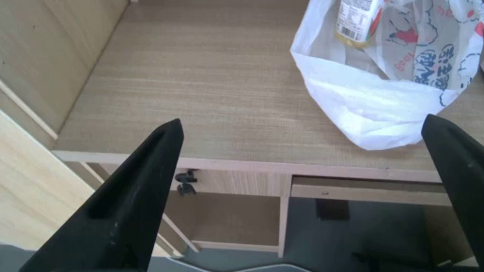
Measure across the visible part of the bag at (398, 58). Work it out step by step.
Actual size ~ 23.2 cm
Edge pixels: (293, 58), (479, 58)
Size in the image = 479 - 293 = 186 px
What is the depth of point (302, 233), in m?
1.032
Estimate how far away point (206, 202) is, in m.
0.963
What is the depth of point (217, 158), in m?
0.391
